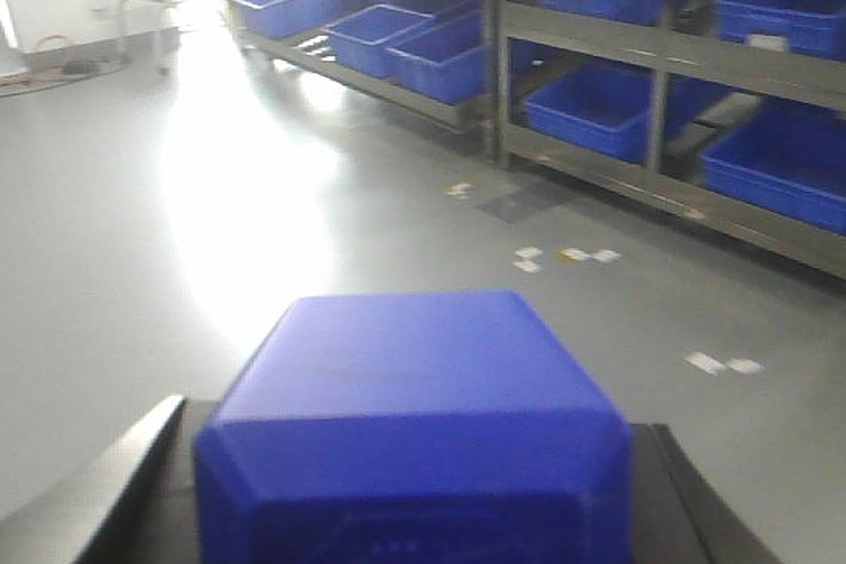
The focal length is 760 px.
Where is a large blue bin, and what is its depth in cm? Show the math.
Location: (413, 461)
Edge pixels: (198, 499), (628, 499)
Apparent size = 628 - 198 = 430 px
Real size ≈ 4.2 cm
Depth = focal length · real size / apparent size = 760 · 4.2 / 430 = 7.4 cm
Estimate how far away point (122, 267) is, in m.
2.376
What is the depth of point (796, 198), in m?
1.857
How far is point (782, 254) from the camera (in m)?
1.925
